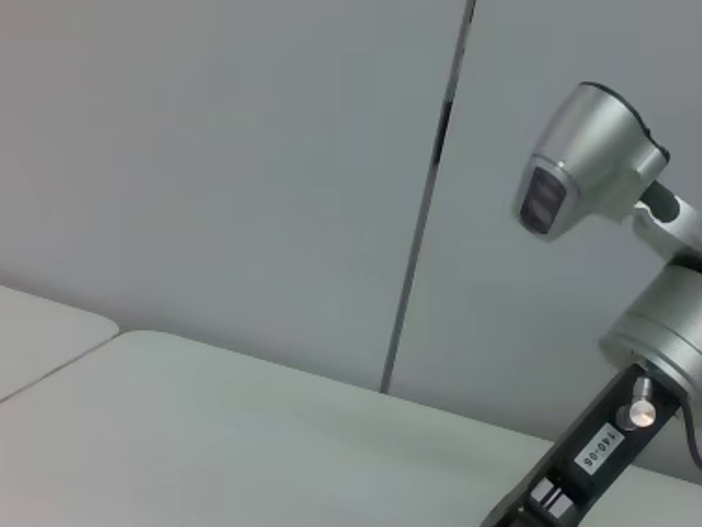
how far is it the spot at (x=392, y=88) to the spot at (x=420, y=34)
A. 8.1 cm
B. 1.9 cm
C. 3.9 cm
D. 16.8 cm

C. 3.9 cm

What's the depth of the spot at (x=272, y=483) in this frame?
A. 94.0 cm
B. 62.2 cm

B. 62.2 cm

In the actual world, the spot at (x=43, y=38) is how far from the spot at (x=272, y=483)?
A. 17.4 cm
B. 37.6 cm
C. 176.4 cm
D. 81.5 cm

B. 37.6 cm

Give the depth of the spot at (x=403, y=327) relative to the camera.
A. 79.4 cm
B. 28.7 cm
C. 47.7 cm
D. 17.3 cm

A. 79.4 cm

For this image, determine the depth of the spot at (x=392, y=88).
A. 112.7 cm
B. 75.6 cm
C. 168.0 cm
D. 50.7 cm

B. 75.6 cm

